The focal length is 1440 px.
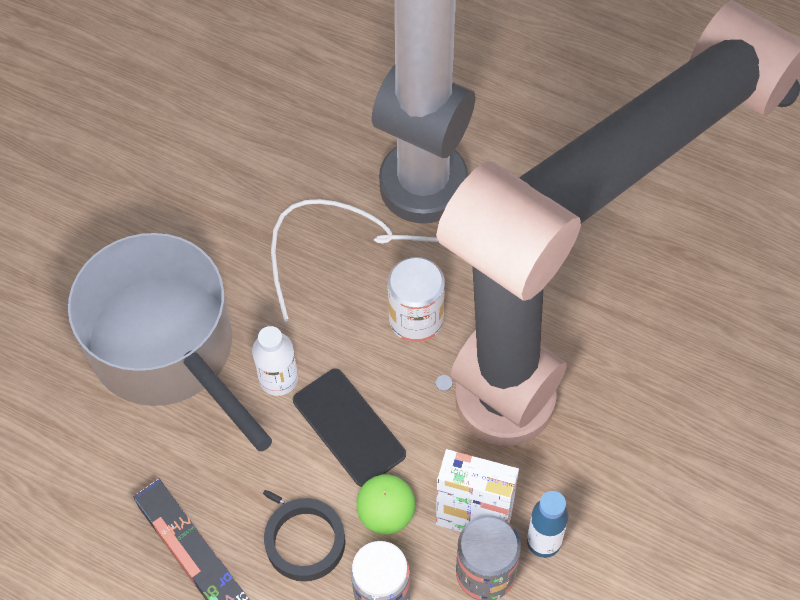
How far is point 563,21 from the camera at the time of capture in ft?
7.182

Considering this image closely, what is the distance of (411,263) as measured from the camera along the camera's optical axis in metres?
1.866

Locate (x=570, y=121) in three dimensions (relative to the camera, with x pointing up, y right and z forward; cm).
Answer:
(26.1, 24.9, 210.2)

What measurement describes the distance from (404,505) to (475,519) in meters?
0.104

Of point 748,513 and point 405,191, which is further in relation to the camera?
point 405,191

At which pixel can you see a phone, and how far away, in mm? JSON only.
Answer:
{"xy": [349, 427], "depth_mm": 1869}

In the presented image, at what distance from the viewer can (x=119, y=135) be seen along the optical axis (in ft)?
6.894

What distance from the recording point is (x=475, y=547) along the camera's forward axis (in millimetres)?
1685

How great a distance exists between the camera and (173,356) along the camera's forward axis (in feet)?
6.318

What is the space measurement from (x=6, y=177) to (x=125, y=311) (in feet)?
0.963

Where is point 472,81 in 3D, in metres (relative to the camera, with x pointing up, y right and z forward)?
(0.325, 0.108, 2.138)

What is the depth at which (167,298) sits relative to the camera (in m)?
1.968

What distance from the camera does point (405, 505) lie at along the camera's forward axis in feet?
5.789

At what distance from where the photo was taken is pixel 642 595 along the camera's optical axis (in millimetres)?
1767

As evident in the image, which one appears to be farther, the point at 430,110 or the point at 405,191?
the point at 405,191

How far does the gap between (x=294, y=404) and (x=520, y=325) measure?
42.0 centimetres

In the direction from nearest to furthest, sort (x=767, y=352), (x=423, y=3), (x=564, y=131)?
(x=423, y=3) → (x=767, y=352) → (x=564, y=131)

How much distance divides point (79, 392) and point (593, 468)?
683 millimetres
